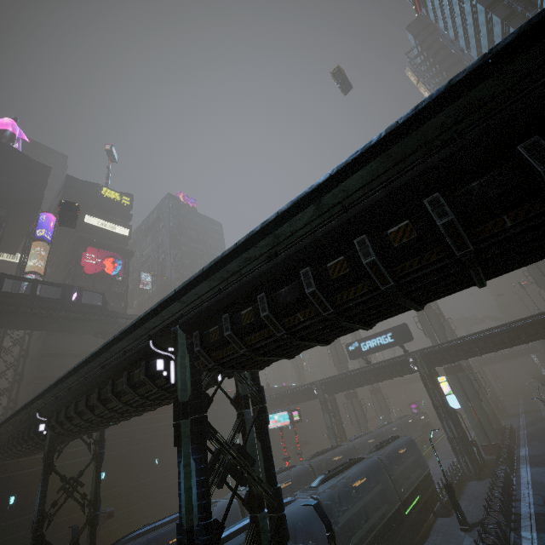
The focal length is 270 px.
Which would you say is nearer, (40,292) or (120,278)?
(40,292)

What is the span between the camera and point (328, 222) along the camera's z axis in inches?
227

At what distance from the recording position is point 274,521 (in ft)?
26.5

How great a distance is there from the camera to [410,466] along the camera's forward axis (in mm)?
24703

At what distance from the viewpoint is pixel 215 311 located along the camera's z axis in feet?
24.8

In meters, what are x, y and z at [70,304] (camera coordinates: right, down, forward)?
(-23.39, 3.69, 31.52)

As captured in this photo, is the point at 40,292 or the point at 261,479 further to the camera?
the point at 40,292

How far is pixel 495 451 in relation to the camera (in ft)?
105

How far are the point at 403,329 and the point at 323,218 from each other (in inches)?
1112

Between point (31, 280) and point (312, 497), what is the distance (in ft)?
112

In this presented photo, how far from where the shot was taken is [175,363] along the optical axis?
9.09 meters

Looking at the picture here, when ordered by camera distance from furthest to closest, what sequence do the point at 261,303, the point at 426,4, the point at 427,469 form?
the point at 426,4 > the point at 427,469 > the point at 261,303

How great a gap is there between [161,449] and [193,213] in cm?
5599

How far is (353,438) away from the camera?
31156mm

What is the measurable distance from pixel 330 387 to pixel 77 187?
182 ft

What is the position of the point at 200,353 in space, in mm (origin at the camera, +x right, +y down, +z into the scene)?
(-2050, 2316, 7762)

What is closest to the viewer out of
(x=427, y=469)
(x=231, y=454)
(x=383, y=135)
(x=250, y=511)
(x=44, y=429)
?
(x=383, y=135)

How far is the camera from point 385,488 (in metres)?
18.5

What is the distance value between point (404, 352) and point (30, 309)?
132ft

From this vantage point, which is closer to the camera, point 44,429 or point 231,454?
point 231,454

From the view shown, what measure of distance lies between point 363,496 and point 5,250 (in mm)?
68018

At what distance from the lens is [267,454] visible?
29.4 ft

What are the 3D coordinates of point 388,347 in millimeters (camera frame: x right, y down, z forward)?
(12964, 8310, 30391)
